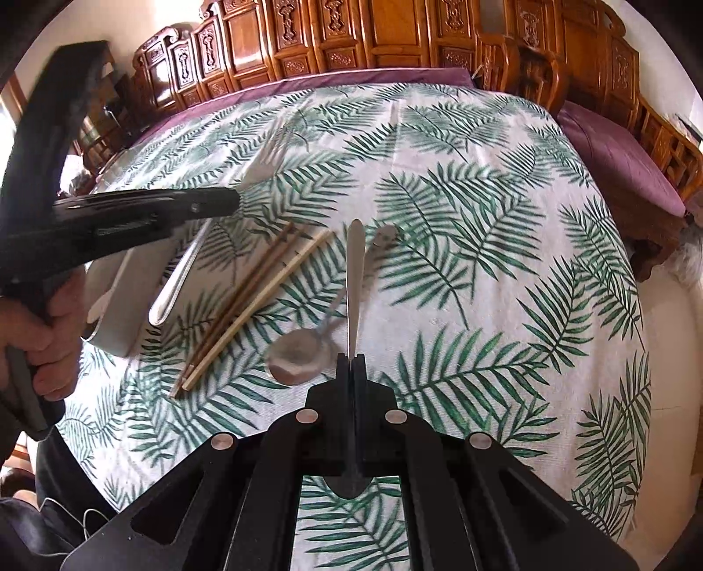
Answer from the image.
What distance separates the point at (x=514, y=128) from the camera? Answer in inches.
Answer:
The camera is 12in from the point at (x=514, y=128).
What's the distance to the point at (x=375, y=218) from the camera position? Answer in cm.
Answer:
Close to 25cm.
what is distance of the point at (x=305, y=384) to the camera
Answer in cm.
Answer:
It's roughly 18cm from the lens.
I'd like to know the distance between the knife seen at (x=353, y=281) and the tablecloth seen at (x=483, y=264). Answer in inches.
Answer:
Somewhere around 5in.
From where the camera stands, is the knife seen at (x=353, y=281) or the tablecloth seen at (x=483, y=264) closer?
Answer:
The knife is closer.
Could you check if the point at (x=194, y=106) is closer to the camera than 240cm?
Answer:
Yes
